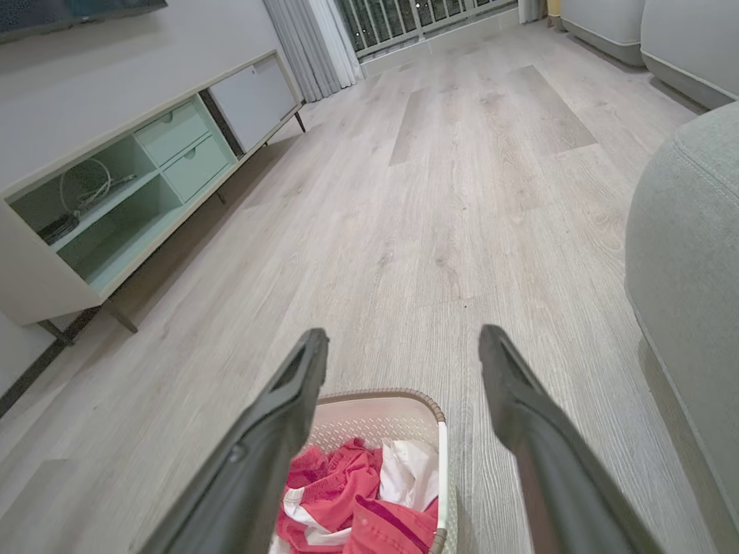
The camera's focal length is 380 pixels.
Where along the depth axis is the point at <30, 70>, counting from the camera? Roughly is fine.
1.5 m.
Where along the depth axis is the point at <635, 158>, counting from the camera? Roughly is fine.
1.0 m.
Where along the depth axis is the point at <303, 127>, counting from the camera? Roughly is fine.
2.9 m.
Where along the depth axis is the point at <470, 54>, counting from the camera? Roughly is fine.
3.0 m.
